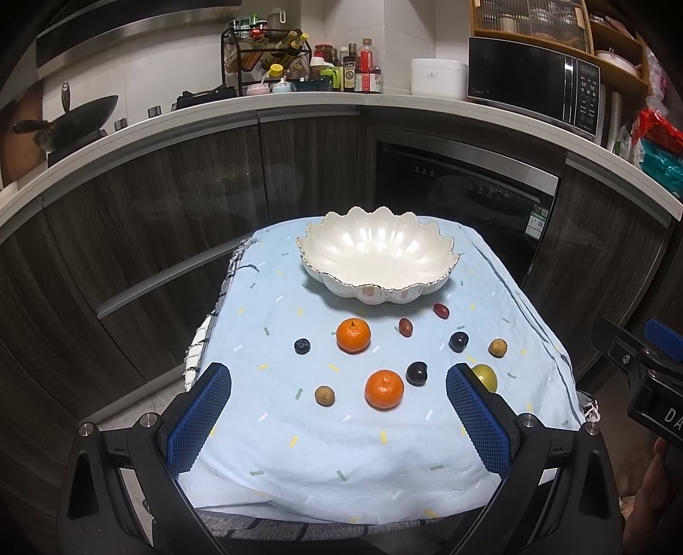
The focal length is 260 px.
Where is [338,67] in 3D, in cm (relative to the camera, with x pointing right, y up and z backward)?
(0.4, 89.6, -76.4)

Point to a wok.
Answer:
(81, 115)

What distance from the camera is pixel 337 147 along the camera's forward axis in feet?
2.468

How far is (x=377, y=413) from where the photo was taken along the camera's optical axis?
0.275 m

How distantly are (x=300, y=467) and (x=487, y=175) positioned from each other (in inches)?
28.64

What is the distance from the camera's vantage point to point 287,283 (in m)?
0.465

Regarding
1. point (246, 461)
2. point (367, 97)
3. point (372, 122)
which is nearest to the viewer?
point (246, 461)

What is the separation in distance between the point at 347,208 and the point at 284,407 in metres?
0.787

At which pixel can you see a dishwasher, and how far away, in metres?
(465, 192), 0.632 metres

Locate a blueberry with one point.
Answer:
(302, 346)

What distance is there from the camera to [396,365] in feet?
1.081

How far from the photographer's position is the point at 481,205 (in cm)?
61.1

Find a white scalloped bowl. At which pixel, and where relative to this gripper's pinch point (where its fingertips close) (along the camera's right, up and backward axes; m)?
(378, 252), offset (0.086, 0.114, -0.405)

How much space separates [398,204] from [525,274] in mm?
477

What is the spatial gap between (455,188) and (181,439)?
0.780m

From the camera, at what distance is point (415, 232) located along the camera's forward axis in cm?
52.6

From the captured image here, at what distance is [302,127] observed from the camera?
2.087ft

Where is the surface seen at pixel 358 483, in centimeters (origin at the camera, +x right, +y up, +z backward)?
(2.2, -19.7, -21.4)

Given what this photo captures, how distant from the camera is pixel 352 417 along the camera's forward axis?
274 mm

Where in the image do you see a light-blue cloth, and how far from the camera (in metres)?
(341, 448), 0.244 metres

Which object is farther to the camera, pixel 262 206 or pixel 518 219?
pixel 262 206

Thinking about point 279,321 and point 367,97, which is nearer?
point 279,321

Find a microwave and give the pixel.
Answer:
(533, 81)
